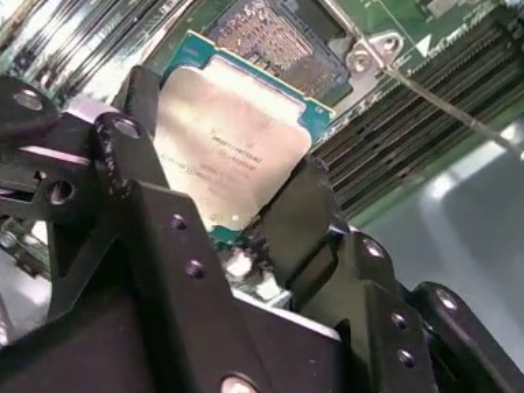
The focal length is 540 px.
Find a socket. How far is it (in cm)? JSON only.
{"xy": [274, 29], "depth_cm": 19.9}
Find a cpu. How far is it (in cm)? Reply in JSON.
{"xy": [236, 149], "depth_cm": 14.4}
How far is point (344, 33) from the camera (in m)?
0.201
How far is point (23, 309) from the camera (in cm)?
30.1
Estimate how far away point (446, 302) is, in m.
0.111
